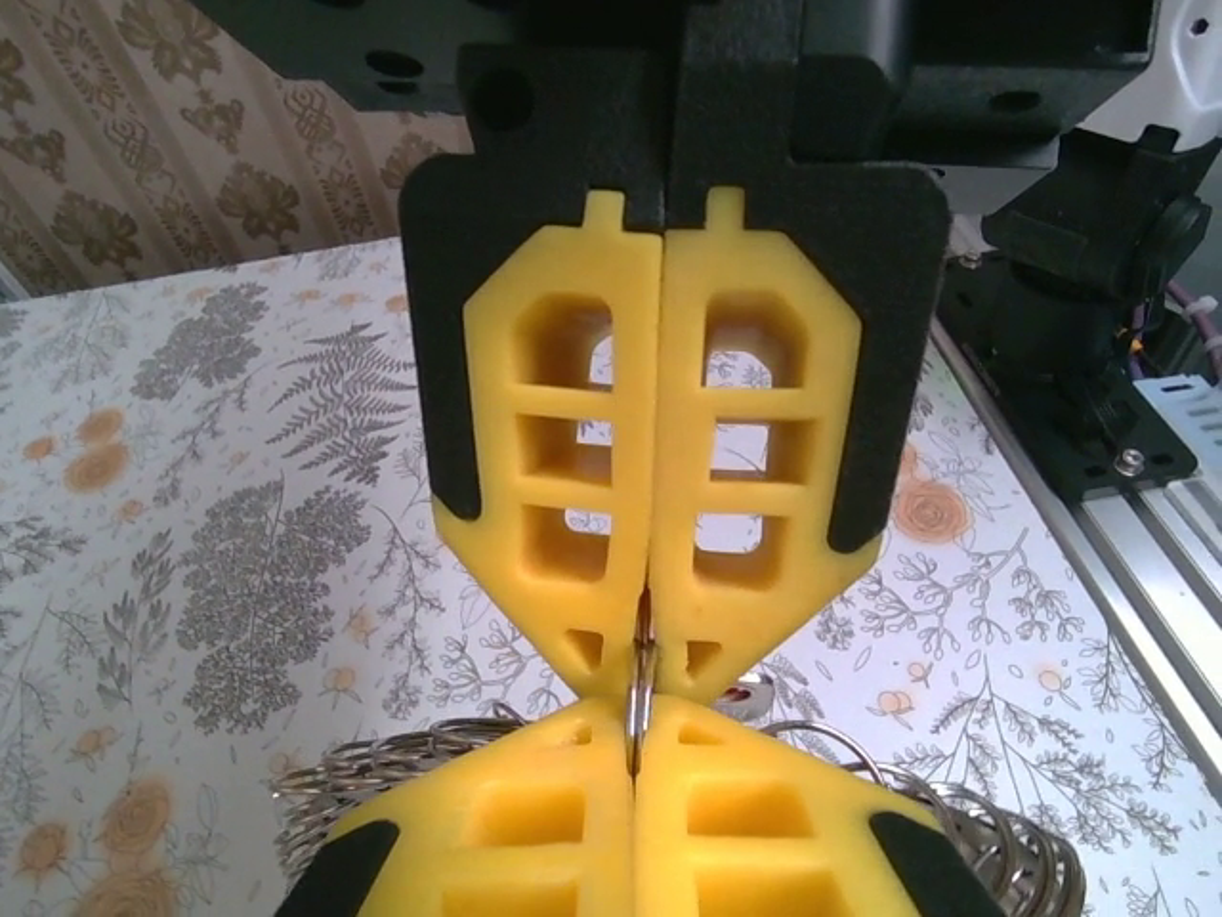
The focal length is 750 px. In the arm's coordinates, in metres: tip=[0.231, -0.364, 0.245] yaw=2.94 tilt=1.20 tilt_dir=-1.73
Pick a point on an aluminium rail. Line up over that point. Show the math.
Aluminium rail: at (1127, 575)
Going straight down, the gripper lands at: (631, 732)
Error right in the image ≈ 0.206 m
Error up in the image ≈ 0.154 m
Image right, in the arm's axes = (cos(yaw), sin(yaw)) = (cos(2.94), sin(2.94)) = (-0.980, 0.200)
Image up, in the arm's axes = (-sin(yaw), cos(yaw)) = (-0.200, -0.980)
Move = error right · image right + error up · image up = 0.206 · (-0.980, 0.200) + 0.154 · (-0.200, -0.980) = (-0.233, -0.110) m
Target = tip + move = (0.231, -0.364) + (-0.233, -0.110) = (-0.002, -0.474) m
Distance to move = √((-0.233)² + (-0.110)²) = 0.258 m
Lined up already (within 0.02 m)? 0.258 ≥ 0.02, so no
